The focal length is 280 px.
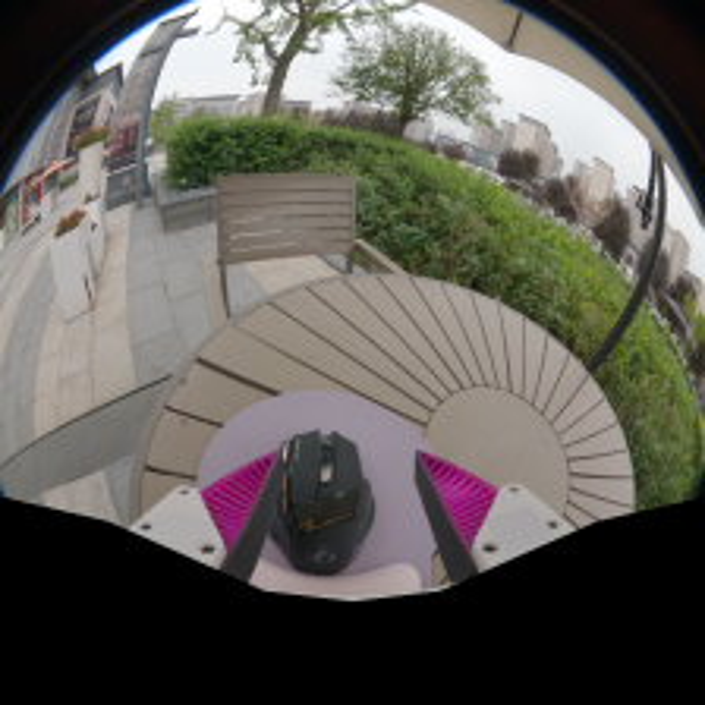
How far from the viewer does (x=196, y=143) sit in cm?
184.0

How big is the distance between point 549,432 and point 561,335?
1353 mm

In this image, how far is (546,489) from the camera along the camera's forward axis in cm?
25.2

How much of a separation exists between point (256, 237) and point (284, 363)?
0.623 metres

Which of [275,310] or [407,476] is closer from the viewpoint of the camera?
[407,476]

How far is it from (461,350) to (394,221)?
205.4 cm

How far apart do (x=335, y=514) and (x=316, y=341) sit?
0.762 feet

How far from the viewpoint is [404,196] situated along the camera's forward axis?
7.095 feet

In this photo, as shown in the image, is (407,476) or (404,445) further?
(404,445)

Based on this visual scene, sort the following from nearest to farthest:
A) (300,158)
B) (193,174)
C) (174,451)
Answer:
(174,451)
(193,174)
(300,158)

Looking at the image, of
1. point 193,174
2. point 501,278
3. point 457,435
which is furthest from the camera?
point 193,174

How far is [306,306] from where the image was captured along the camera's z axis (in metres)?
0.407

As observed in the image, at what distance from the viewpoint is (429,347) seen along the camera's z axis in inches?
15.71

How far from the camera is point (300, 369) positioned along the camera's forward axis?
0.319 metres

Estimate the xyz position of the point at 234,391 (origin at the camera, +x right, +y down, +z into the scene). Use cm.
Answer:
(-12.6, 4.3, 27.4)

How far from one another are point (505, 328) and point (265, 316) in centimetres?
44.5

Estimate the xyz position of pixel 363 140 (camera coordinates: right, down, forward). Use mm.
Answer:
(143, -2796, 2841)

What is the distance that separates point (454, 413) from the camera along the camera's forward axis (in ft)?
1.046

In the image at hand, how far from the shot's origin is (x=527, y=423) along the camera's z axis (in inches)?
12.92

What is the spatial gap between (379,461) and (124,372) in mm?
1350

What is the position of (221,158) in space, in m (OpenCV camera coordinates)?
(-1.419, -2.088, 2.166)

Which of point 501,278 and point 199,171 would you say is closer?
point 501,278

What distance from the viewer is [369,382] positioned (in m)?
0.329
